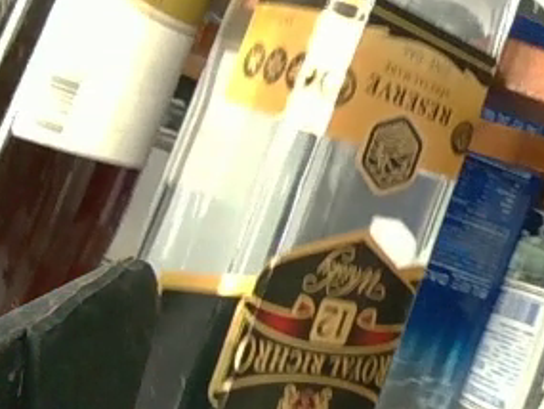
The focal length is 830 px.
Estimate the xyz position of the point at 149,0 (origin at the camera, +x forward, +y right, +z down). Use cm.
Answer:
(25.3, -3.5, -6.0)

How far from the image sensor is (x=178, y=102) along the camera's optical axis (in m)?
0.272

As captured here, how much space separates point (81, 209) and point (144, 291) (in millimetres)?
117

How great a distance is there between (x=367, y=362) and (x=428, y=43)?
0.286 feet

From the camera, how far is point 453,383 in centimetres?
42.6

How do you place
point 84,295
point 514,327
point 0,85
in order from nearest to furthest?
point 84,295 → point 0,85 → point 514,327

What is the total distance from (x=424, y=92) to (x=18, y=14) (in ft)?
0.382

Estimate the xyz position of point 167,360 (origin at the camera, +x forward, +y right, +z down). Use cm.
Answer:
(21.6, -2.5, 3.9)

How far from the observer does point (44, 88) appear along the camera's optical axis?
247mm

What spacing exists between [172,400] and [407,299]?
0.067m

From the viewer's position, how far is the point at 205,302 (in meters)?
0.210

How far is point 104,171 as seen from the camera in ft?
0.857

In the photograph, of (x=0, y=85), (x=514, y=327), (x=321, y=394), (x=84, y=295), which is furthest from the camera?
(x=514, y=327)

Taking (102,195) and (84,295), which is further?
(102,195)

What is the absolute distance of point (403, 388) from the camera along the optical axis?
430 millimetres

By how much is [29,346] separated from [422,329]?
1.082ft

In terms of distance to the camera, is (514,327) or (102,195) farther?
(514,327)

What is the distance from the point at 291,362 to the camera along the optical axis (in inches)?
8.35

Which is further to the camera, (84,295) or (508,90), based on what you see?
(508,90)

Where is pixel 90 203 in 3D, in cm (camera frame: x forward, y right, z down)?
(26.4, -5.3, 0.0)

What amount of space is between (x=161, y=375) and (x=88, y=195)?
7.0cm

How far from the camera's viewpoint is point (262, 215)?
20.5 cm

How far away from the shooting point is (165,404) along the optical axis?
0.212 m
